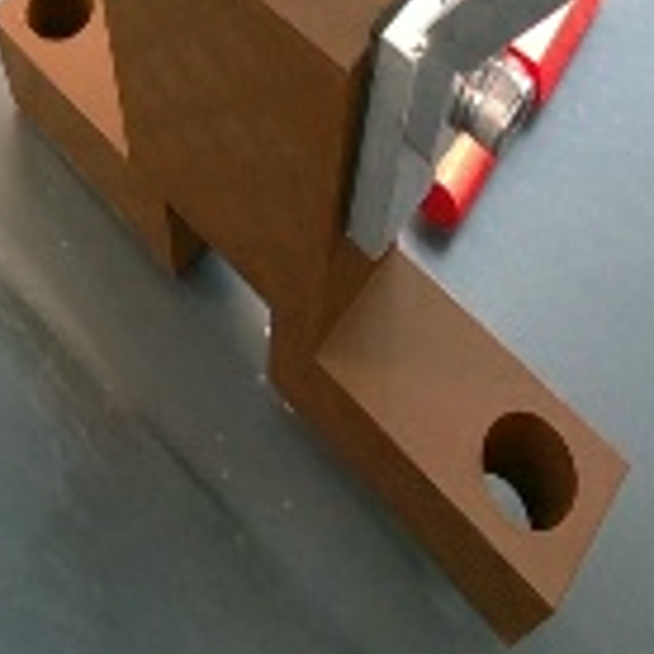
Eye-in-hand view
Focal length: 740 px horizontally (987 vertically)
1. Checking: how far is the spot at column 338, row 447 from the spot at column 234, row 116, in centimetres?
7.7 cm
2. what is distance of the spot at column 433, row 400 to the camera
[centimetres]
About 16.7 cm from the camera.
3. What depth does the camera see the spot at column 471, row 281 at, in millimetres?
The depth is 224 mm.
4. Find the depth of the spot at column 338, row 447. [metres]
0.187 m, roughly.
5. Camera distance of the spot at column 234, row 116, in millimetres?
The camera is 132 mm from the spot at column 234, row 116.
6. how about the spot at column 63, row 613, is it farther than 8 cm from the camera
yes
